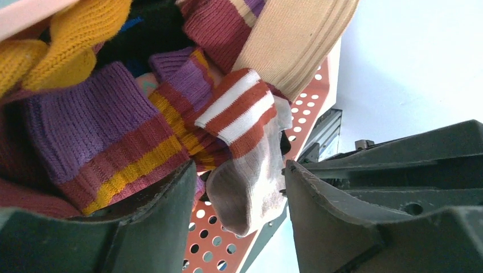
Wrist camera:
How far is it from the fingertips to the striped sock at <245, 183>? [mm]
15
